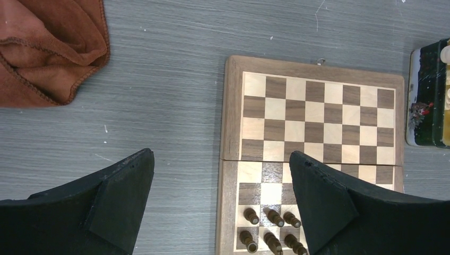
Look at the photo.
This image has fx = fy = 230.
Q1. Is the gap between the fingertips and the board seen at (321, 111) smaller than 5 in? Format: JSON
A1. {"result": false}

Q2. The cloth seen at (49, 79), relative to the gripper: left side or right side? Format: JSON
A2. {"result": "left"}

Q3. 7 in forward along the gripper axis — would that still leave it short of the cloth seen at (49, 79)? Format: JSON
A3. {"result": false}

